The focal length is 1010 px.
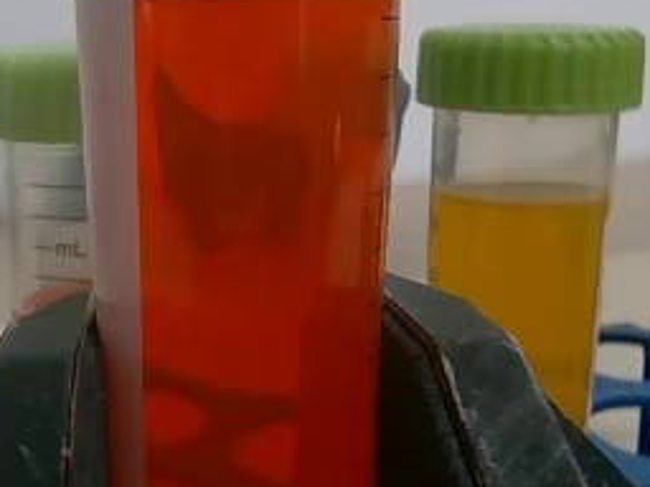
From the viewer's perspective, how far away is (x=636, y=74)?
0.577 ft

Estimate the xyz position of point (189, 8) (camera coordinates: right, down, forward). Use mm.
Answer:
(-10, -17, 72)

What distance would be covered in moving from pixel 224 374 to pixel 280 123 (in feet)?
0.066

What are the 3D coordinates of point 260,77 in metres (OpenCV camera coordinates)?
(-0.005, -0.012, 0.073)

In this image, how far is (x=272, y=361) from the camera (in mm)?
79

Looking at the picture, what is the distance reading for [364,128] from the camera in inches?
3.05

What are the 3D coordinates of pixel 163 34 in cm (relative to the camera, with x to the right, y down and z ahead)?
(-1.2, -1.5, 7.3)

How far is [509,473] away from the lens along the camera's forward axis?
0.067 metres

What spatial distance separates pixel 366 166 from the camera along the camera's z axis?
0.258ft

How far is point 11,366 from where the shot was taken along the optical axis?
2.92 inches

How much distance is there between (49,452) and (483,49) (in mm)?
124

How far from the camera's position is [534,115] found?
0.174 m

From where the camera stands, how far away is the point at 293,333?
0.258 ft

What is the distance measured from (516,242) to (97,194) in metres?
0.115

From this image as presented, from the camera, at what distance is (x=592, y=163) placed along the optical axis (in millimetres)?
180

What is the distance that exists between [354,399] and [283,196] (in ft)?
0.060

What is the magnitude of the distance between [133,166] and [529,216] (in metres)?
0.116
